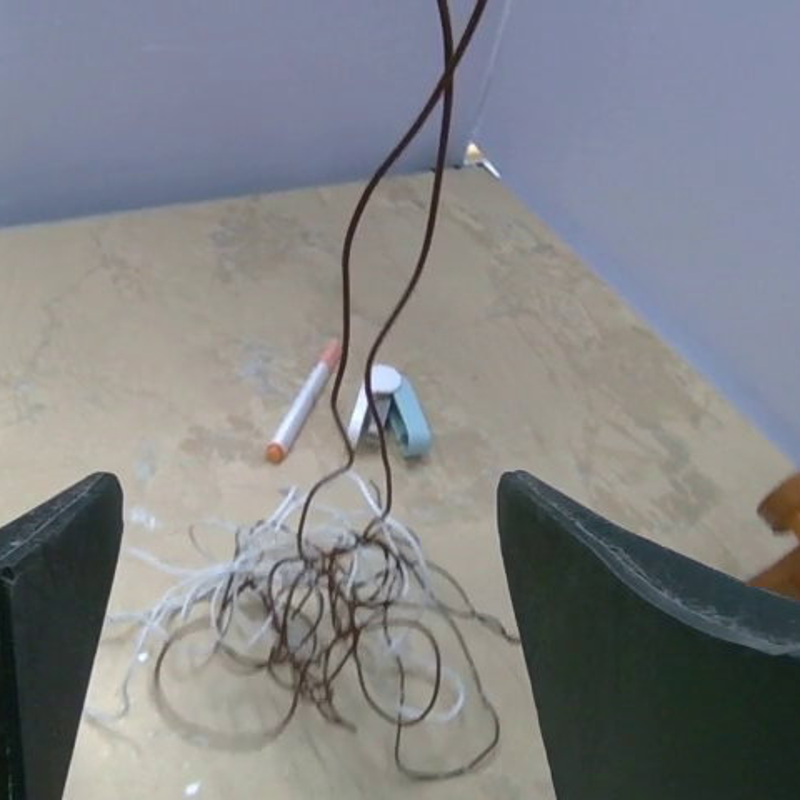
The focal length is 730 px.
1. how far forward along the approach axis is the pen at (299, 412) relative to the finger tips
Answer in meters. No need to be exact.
0.23 meters.
